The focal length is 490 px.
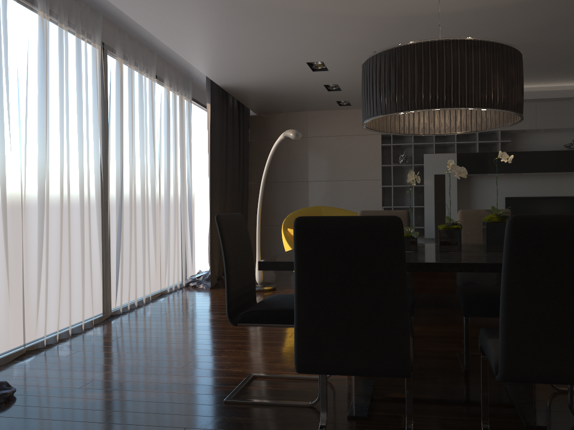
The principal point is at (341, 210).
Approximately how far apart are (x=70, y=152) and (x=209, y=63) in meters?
1.80

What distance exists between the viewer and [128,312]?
4.75 meters

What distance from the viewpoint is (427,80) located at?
215cm

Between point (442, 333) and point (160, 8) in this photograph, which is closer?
point (442, 333)

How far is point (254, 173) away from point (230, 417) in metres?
6.00

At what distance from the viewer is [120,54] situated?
4576mm

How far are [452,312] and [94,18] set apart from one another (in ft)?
12.5

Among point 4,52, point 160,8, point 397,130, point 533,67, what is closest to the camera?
point 397,130

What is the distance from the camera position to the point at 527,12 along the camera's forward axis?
12.7ft

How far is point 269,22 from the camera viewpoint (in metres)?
4.00

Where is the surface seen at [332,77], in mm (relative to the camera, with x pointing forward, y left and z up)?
(5748, 98, 1547)

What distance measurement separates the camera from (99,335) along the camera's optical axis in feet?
12.7

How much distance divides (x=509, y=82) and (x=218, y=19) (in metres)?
2.63

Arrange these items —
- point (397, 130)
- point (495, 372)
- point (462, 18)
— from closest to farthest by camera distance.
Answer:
1. point (495, 372)
2. point (397, 130)
3. point (462, 18)

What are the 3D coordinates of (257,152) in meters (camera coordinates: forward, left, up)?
(8.04, 1.37, 0.94)

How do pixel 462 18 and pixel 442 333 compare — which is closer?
pixel 442 333

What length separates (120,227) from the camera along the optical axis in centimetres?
453

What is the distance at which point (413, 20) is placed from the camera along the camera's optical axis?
4.00 m

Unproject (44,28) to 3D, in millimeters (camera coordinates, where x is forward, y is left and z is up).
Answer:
(3506, 2108, 1290)

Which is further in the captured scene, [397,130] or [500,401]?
[397,130]

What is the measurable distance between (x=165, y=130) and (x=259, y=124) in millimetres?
2523

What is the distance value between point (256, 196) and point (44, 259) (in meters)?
4.62

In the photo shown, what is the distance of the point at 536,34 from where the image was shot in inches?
172
